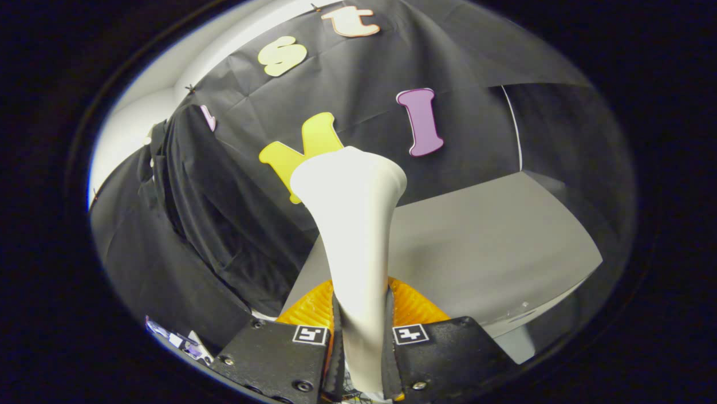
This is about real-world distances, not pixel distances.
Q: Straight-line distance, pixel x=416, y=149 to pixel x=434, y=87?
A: 31.4 centimeters
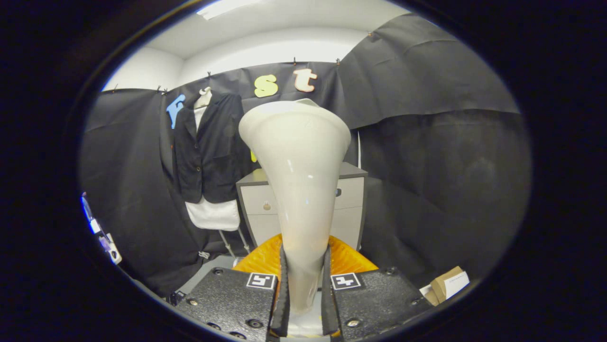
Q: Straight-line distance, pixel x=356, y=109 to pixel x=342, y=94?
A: 24.3 centimeters
